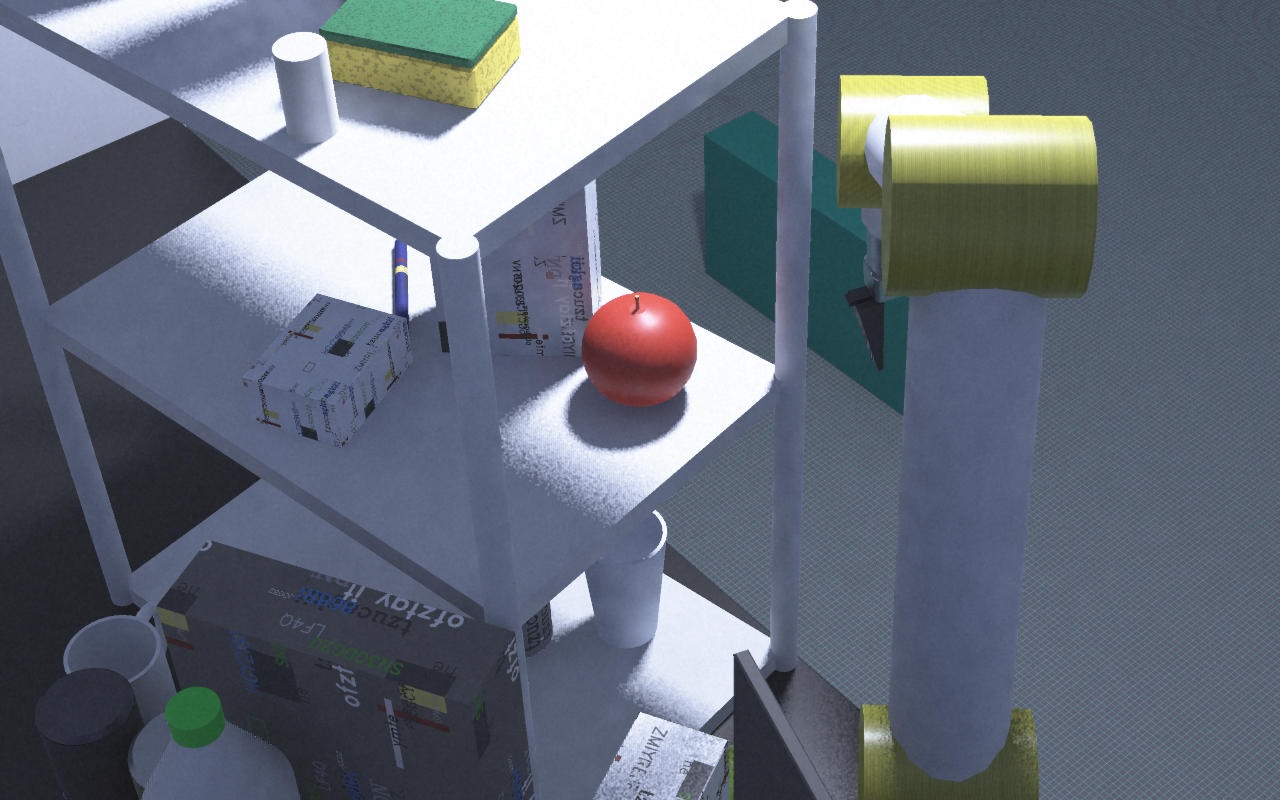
Along the camera's viewing axis, point (x=1145, y=398) is 2.97m out.
The camera is separated from the box at (x=328, y=370) by 1.24m.
Point (x=379, y=622) lies at roughly 1.12m from the camera.
In the real scene, the cup at (x=629, y=585) and the box at (x=328, y=370) are separated by 0.30m, point to point.
The distance separating the can at (x=90, y=733) and the pen at (x=401, y=280) is roughly 0.37m.
The distance separating point (x=1145, y=398) and point (x=454, y=653) is roughly 2.06m.
The camera sees the can at (x=90, y=733) at a depth of 1.30m.
